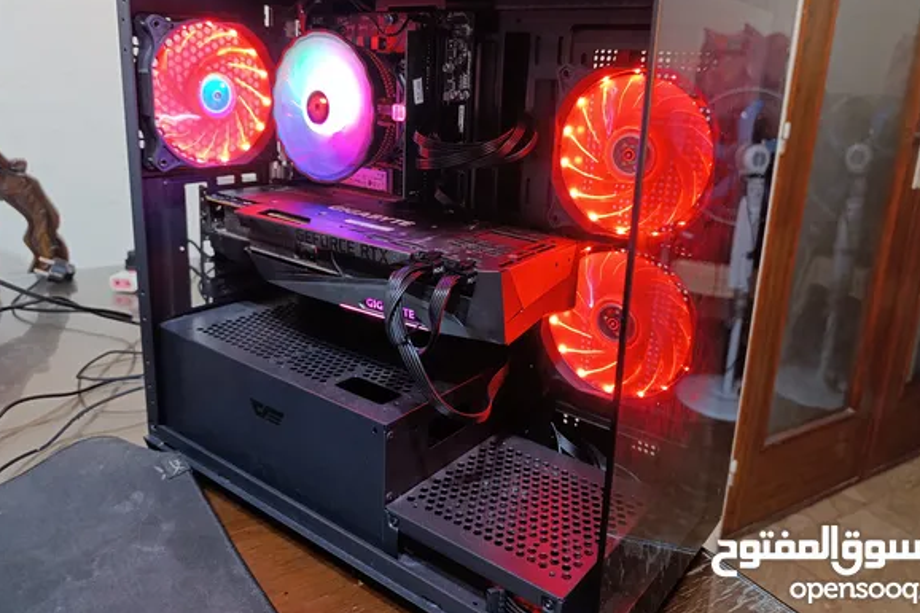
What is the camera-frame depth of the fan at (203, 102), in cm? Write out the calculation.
Edge pixels: (210, 18), (210, 168)
Real size across the line of sight ≈ 12.7 cm
Size in pixels = 168 − 18 = 150 px
Focal length ≈ 680 px
Distance from the camera = focal length × real size ÷ size in pixels = 680 × 12.7 ÷ 150 = 57.6 cm
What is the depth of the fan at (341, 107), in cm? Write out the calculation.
Edge pixels: (332, 31), (332, 183)
Real size across the line of sight ≈ 12.9 cm
Size in pixels = 183 − 31 = 152 px
Distance from the camera = focal length × real size ÷ size in pixels = 680 × 12.9 ÷ 152 = 57.7 cm
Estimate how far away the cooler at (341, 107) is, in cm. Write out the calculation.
Edge pixels: (332, 31), (332, 183)
Real size across the line of sight ≈ 12.9 cm
Size in pixels = 183 − 31 = 152 px
Distance from the camera = focal length × real size ÷ size in pixels = 680 × 12.9 ÷ 152 = 57.7 cm
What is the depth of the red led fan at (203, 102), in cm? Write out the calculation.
Edge pixels: (210, 18), (210, 168)
Real size across the line of sight ≈ 12.7 cm
Size in pixels = 168 − 18 = 150 px
Distance from the camera = focal length × real size ÷ size in pixels = 680 × 12.7 ÷ 150 = 57.6 cm
